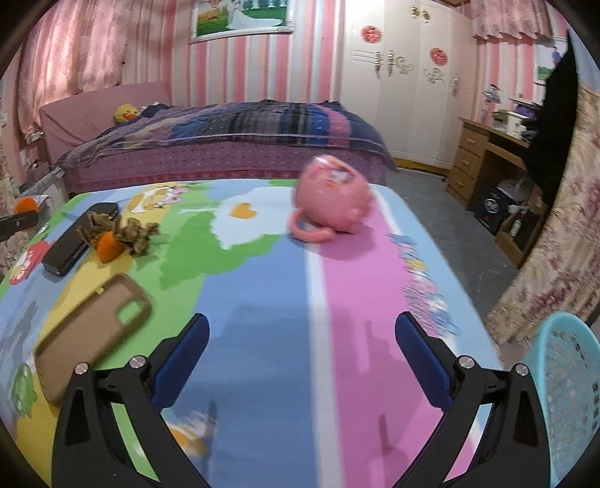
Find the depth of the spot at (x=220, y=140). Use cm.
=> Relative to the camera, the spot at (x=220, y=140) sits at a depth of 88.6 centimetres.
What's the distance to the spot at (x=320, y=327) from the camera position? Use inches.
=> From the viewpoint of this photo, the spot at (x=320, y=327) is 6.5 inches away.
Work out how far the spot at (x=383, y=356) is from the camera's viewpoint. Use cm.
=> Looking through the camera, the spot at (x=383, y=356) is about 14.5 centimetres away.
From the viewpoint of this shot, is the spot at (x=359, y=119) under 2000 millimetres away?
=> yes
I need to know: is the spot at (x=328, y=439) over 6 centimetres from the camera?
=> yes
